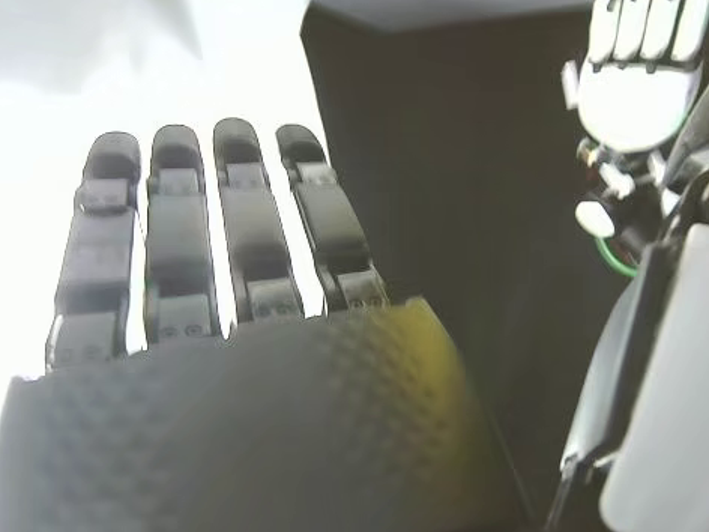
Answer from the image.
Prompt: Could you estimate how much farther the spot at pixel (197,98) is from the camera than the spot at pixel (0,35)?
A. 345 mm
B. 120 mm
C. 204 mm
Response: B. 120 mm

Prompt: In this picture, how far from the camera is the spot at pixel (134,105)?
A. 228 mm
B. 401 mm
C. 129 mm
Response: B. 401 mm

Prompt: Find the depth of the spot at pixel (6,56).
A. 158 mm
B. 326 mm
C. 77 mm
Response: B. 326 mm

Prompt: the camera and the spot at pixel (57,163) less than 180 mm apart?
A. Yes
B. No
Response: B. No

